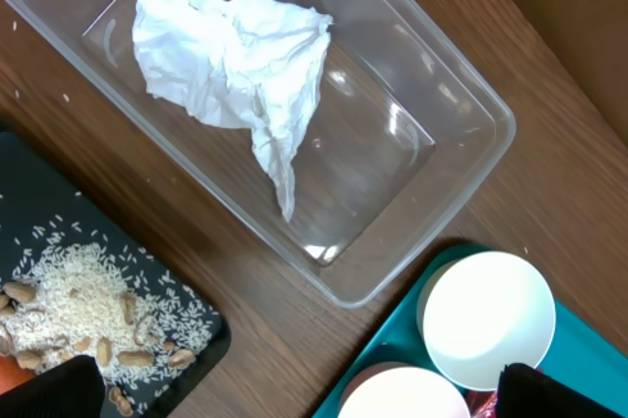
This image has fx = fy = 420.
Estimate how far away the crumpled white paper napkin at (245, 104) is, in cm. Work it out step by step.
Actual span ≈ 13.5 cm
Edge pixels: (147, 87), (312, 117)
Span in pixels = sqrt((312 - 147)^2 + (117 - 87)^2) = 168 px
Depth = focal length * actual span / span in pixels = 420 * 13.5 / 168 = 33.8 cm
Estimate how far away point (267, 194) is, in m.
0.37
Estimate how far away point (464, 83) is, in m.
0.29
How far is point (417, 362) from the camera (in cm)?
39.5
